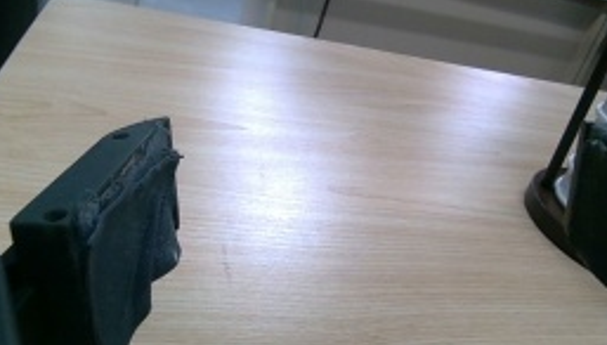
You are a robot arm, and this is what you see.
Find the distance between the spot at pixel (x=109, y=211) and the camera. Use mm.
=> Around 74 millimeters.
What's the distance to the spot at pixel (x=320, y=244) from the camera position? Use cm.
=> 21.1 centimeters from the camera.
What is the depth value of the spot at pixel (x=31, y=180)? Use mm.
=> Somewhere near 201 millimeters.
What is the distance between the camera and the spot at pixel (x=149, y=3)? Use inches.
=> Approximately 104.1 inches.
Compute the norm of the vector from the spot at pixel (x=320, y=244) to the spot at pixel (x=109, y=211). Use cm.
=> About 14.4 centimeters, straight-line.
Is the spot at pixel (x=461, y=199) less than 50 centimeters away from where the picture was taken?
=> Yep.
